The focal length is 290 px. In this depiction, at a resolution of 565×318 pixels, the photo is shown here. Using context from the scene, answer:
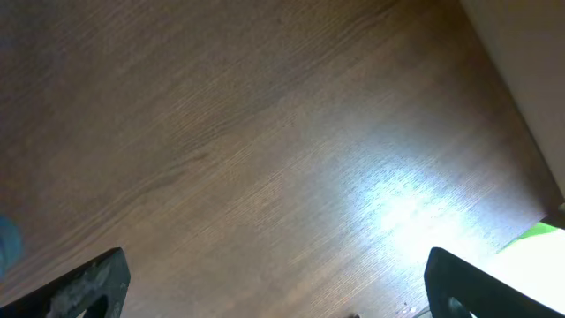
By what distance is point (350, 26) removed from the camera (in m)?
0.356

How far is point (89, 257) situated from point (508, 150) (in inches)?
23.30

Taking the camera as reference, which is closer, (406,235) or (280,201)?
(280,201)

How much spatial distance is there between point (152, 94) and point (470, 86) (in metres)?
0.416

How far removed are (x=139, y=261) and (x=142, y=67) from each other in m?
0.243

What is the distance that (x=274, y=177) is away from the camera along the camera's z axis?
37.3 cm

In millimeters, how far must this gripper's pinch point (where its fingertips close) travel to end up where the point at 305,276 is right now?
335

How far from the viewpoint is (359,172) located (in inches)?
15.22

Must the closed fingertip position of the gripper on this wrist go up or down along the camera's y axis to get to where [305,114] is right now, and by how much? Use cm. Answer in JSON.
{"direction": "up", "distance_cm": 9.0}

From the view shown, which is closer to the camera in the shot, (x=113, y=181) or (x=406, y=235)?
(x=113, y=181)

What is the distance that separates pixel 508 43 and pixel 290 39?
0.899ft

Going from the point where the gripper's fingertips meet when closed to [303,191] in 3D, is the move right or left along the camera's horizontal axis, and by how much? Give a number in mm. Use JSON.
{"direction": "right", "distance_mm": 31}

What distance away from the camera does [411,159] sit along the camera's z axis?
0.394 metres

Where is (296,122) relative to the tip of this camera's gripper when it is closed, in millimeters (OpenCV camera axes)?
(21, -80, 271)

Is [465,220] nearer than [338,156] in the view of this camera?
No

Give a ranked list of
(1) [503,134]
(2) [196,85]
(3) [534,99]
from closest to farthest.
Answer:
(2) [196,85]
(3) [534,99]
(1) [503,134]

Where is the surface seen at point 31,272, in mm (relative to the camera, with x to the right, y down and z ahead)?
(-309, 142, 353)

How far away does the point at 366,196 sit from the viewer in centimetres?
39.3

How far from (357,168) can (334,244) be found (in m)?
0.111

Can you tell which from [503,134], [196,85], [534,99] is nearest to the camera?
[196,85]

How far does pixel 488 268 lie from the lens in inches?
17.25

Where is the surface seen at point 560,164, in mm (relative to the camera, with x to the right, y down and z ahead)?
(401, 10, 407)

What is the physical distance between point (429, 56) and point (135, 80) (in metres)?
0.371

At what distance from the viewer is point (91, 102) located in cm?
33.2

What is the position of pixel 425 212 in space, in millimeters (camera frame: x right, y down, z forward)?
(209, 78, 409)

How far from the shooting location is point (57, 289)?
6.6 centimetres

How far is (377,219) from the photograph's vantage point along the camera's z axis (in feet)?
1.314
